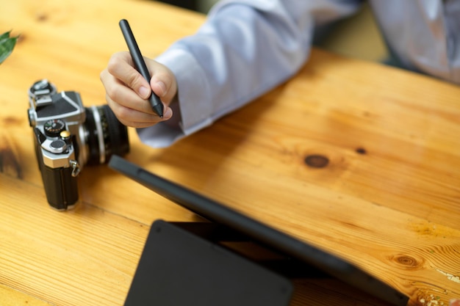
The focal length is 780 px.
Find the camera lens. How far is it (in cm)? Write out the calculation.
Location: (104, 135)
Endpoints: (98, 106), (108, 161)
Apparent size = √((108 − 98)² + (161 − 106)²) = 56 px
Real size ≈ 6.5 cm
Distance = focal length × real size / apparent size = 780 × 6.5 / 56 = 90.5 cm
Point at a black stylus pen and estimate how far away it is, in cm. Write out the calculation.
Location: (140, 64)
Endpoints: (122, 19), (162, 117)
Apparent size = √((162 − 122)² + (117 − 19)²) = 106 px
Real size ≈ 11.7 cm
Distance = focal length × real size / apparent size = 780 × 11.7 / 106 = 86.1 cm
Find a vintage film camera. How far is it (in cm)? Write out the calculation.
Location: (70, 139)
Endpoints: (65, 91), (73, 205)
Apparent size = √((73 − 65)² + (205 − 91)²) = 114 px
Real size ≈ 12.9 cm
Distance = focal length × real size / apparent size = 780 × 12.9 / 114 = 88.3 cm
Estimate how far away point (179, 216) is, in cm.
88.8
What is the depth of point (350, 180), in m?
0.955
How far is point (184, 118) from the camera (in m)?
0.970
